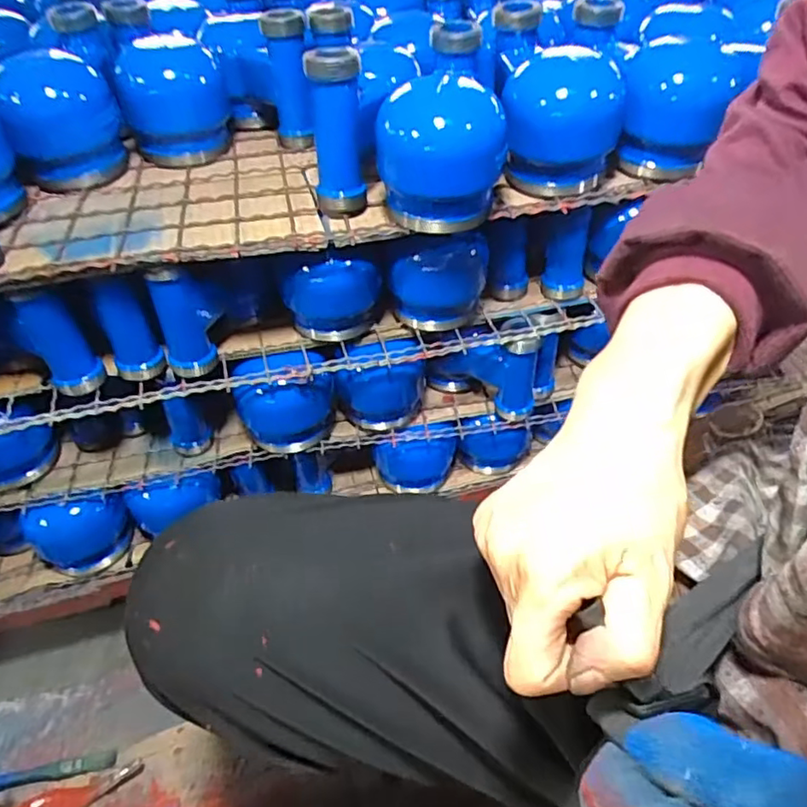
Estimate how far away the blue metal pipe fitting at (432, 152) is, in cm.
45.8
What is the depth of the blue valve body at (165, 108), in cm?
57.3
